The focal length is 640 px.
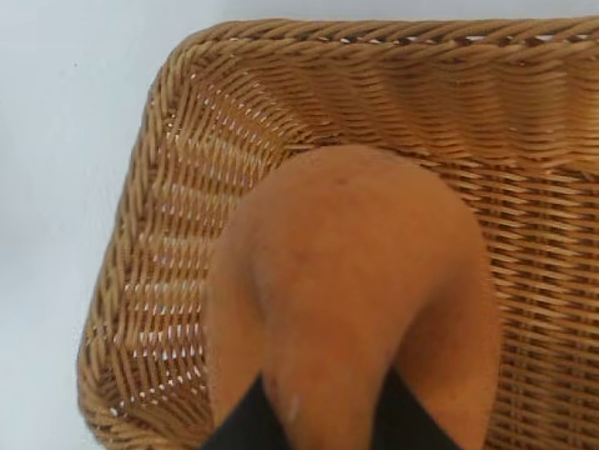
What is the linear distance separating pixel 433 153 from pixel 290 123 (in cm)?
7.6

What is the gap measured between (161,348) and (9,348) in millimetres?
176

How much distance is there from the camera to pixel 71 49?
1.481ft

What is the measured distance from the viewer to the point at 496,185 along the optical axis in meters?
0.285

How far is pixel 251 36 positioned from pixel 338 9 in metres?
0.093

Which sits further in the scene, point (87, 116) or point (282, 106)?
point (87, 116)

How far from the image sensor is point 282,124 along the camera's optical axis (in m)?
0.329

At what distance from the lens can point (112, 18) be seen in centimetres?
43.8

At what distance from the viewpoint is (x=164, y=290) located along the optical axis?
30.2 centimetres

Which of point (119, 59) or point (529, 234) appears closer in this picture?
point (529, 234)

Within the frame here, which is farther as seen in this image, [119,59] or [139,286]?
[119,59]

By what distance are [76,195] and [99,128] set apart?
46mm

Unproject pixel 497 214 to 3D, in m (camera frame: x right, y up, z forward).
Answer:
(0.088, 0.005, 0.283)

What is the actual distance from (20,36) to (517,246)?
1.285 feet

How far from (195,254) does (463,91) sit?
14.7cm

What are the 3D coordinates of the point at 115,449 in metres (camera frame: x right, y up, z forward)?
(-0.074, -0.090, 0.266)

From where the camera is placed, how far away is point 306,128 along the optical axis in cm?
33.0

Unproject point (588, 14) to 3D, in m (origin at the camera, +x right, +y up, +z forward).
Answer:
(0.131, 0.096, 0.286)

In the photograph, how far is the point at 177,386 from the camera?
29.7cm

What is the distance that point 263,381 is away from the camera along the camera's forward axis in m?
0.097

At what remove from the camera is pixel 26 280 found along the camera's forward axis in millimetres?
429
